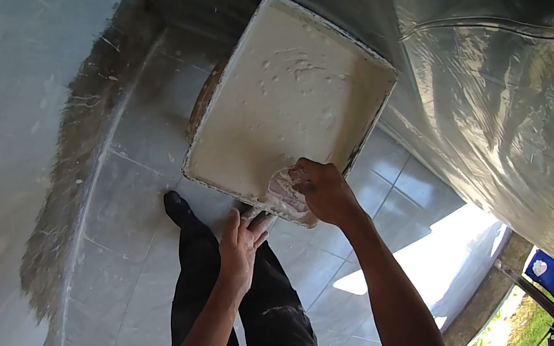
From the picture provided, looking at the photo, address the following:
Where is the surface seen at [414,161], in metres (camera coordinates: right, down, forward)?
(0.668, -0.071, 1.203)

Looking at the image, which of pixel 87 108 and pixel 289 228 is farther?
pixel 289 228

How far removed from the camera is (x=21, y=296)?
1.446ft

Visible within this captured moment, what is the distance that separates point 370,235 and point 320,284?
0.958 meters

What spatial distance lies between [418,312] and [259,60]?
457mm

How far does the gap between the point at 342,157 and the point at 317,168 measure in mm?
126

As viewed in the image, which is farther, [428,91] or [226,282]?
[428,91]

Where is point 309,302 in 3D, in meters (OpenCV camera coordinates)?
(0.171, 0.621, 1.208)

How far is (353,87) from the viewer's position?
50.2 centimetres

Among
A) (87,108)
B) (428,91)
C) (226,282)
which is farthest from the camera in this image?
(87,108)

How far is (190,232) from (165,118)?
1.364 ft

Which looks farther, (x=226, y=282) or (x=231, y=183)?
(x=231, y=183)

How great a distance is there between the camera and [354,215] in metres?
0.361

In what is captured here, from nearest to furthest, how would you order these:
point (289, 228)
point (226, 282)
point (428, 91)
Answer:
point (226, 282), point (428, 91), point (289, 228)

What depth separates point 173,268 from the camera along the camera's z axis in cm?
101.5

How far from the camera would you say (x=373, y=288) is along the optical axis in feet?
1.101

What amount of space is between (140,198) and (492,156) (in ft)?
3.701

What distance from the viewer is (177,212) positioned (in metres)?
0.929

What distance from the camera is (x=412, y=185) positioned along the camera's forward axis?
3.979ft

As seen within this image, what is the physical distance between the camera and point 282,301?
2.302ft

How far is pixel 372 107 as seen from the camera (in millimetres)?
519

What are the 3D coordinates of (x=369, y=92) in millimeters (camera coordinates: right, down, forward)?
(189, -166, 513)

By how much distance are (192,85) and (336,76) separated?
58.5cm
